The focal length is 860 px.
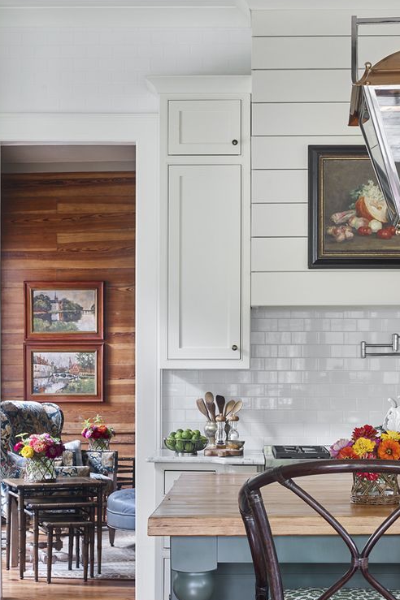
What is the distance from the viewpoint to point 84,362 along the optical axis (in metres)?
7.85

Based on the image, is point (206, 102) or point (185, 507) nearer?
point (185, 507)

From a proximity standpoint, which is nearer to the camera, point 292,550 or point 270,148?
point 292,550

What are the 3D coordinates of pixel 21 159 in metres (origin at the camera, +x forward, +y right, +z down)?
(7.74, -1.58, -1.24)

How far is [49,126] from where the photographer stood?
4.98 metres

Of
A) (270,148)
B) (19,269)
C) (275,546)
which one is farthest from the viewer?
(19,269)

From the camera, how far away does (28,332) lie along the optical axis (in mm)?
7892

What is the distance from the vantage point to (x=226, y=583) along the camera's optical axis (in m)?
2.27

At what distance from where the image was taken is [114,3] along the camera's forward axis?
4783 millimetres

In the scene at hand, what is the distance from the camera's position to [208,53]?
4980 millimetres

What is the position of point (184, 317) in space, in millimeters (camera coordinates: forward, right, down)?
(4588, -84, 91)

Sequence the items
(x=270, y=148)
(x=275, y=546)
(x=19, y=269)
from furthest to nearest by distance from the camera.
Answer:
(x=19, y=269) → (x=270, y=148) → (x=275, y=546)

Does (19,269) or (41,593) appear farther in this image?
(19,269)

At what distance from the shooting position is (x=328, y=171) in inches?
178

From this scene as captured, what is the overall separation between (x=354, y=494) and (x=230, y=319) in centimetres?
249

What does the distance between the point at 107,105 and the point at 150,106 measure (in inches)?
9.7

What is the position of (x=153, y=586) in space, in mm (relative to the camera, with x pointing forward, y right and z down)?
(4742, -261, 1599)

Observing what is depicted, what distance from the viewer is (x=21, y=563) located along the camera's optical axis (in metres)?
5.48

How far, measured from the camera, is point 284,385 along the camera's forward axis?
15.8ft

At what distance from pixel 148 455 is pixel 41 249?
361 cm

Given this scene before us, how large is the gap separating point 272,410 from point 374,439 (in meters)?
2.58

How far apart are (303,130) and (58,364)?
4088mm

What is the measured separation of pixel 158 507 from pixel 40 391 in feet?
19.2
